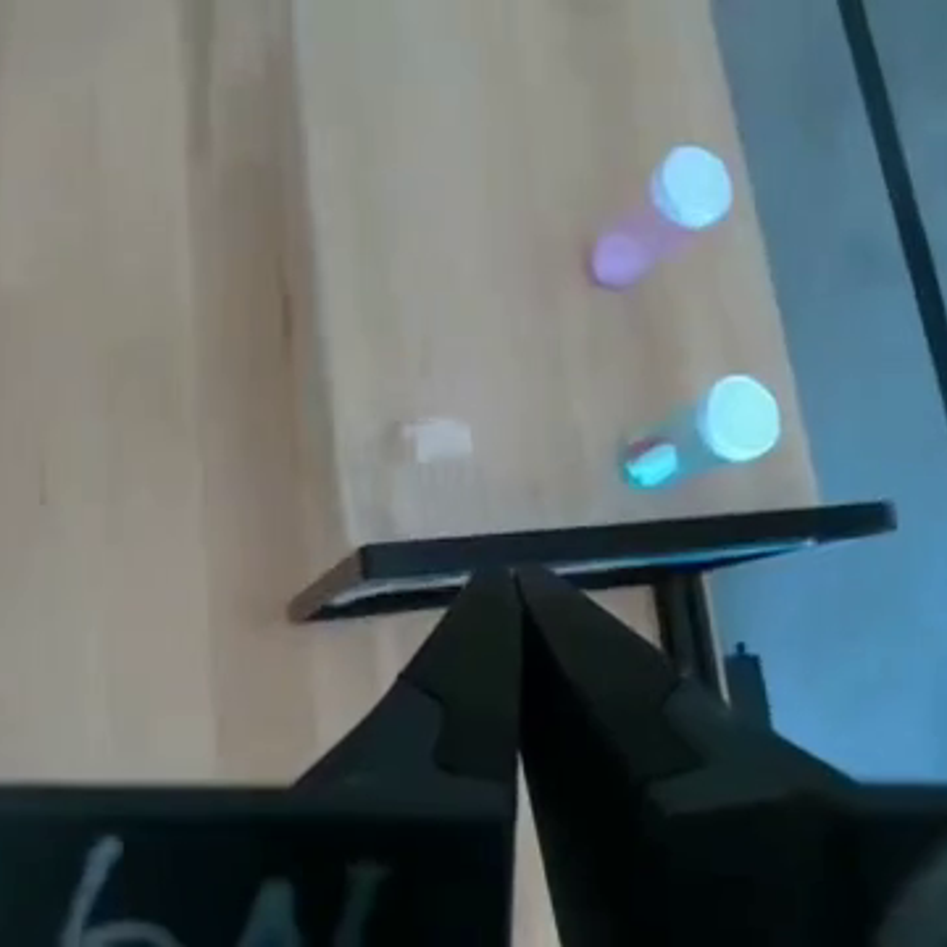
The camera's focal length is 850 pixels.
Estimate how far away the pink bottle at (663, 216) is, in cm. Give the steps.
Real size ~ 6.4 cm
Opposite edges: (598, 282), (719, 161)
Apparent size = sqrt((719 - 598)**2 + (282 - 161)**2) = 171 px
Distance from the camera = focal length * real size / apparent size = 850 * 6.4 / 171 = 31.8 cm
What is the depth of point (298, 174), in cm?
32.5
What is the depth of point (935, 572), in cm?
160.9
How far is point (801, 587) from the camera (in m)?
1.506
